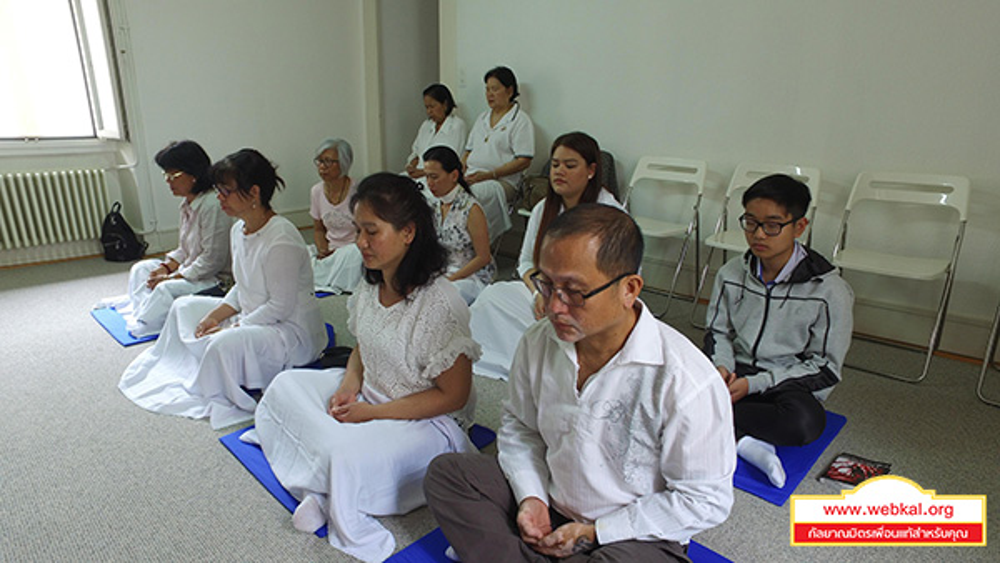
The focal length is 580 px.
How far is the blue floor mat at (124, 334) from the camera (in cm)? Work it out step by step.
Opposite edges: (91, 310), (148, 342)
Real span: about 33.3 cm
Span in pixels = sqrt((148 - 91)^2 + (342 - 310)^2) = 65 px
Depth = focal length * real span / span in pixels = 580 * 33.3 / 65 = 297.1 cm
